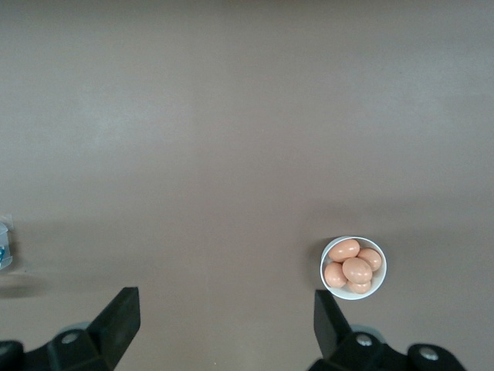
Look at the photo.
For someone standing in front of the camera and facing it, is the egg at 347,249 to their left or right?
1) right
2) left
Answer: 2
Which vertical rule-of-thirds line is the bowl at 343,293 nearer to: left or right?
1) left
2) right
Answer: 2
